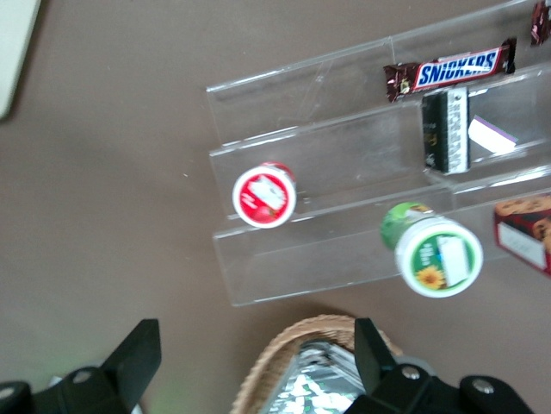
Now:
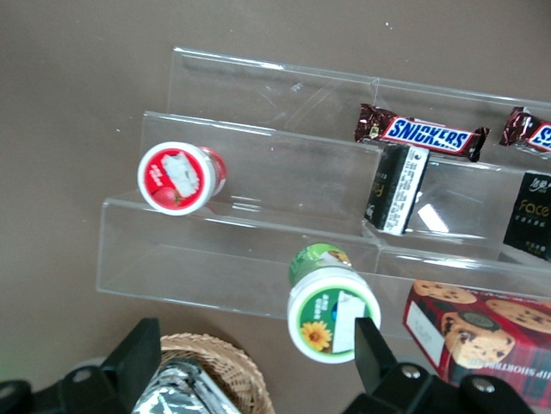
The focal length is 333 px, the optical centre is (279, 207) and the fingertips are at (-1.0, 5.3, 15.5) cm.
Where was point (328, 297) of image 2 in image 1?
[430, 245]
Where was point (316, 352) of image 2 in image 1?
[435, 291]
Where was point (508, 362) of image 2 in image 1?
out of view
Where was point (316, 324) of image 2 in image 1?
[427, 269]
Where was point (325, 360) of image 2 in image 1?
[446, 294]
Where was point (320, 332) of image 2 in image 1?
[434, 274]
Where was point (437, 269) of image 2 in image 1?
[512, 187]
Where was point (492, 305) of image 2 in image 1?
out of view
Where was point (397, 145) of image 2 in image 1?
[433, 93]
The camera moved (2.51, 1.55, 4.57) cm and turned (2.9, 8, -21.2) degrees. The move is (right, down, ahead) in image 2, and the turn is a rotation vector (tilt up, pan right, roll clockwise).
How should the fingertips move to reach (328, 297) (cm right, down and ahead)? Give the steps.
In image 1: (430, 245)
Lens distortion: small
Without the rotation = (430, 245) rotated by (-2.9, -8, 21.2) degrees = (354, 302)
Shift in x = 354 - 328 = 26 px
Pixels from centre = 354 - 279 = 75 px
Depth = (focal length × move right - pixels from centre × move ahead) / shift = (333 × 2.51 - 75 × 4.57) / 26 = (835.83 - 342.75) / 26 = 493.08 / 26 = 19.0 cm
Right of the camera = (x - centre x) × depth / focal length = (328 - 279) × 19.0 / 333 = 2.8 cm
Down from the camera = (y - centre y) × depth / focal length = (297 - 207) × 19.0 / 333 = 5.1 cm
Offset = (right, down, depth) - fingertips = (2.8, 5.1, 19.0) - (-1.0, 5.3, 15.5) = (3.8, -0.2, 3.5) cm
Would closing now pinch that exact spot? no
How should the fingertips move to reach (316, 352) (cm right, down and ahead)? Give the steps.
In image 1: (435, 291)
Lens distortion: small
Without the rotation = (435, 291) rotated by (-2.9, -8, 21.2) degrees = (343, 346)
Shift in x = 343 - 316 = 27 px
Pixels from centre = 343 - 279 = 64 px
Depth = (focal length × move right - pixels from centre × move ahead) / shift = (333 × 2.51 - 64 × 4.57) / 27 = (835.83 - 292.48) / 27 = 543.35 / 27 = 20.1 cm
Right of the camera = (x - centre x) × depth / focal length = (316 - 279) × 20.1 / 333 = 2.2 cm
Down from the camera = (y - centre y) × depth / focal length = (352 - 207) × 20.1 / 333 = 8.8 cm
Offset = (right, down, depth) - fingertips = (2.2, 8.8, 20.1) - (-1.0, 5.3, 15.5) = (3.2, 3.5, 4.6) cm
Would closing now pinch that exact spot? no
